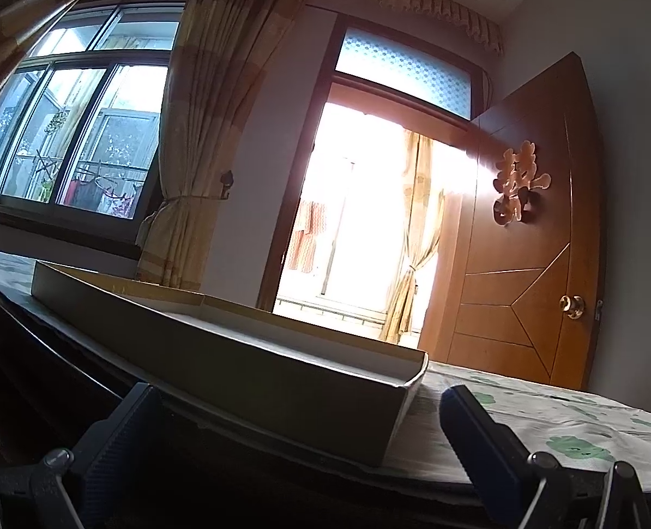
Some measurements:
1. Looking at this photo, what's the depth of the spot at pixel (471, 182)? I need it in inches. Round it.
about 55 inches
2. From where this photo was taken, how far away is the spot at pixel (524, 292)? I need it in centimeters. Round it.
about 94 centimeters
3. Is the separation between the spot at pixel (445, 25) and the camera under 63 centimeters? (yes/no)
no
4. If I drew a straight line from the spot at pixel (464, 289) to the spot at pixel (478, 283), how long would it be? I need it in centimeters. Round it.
about 9 centimeters
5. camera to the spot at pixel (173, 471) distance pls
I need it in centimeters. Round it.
about 9 centimeters
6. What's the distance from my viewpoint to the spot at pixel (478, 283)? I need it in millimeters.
about 1200 millimeters
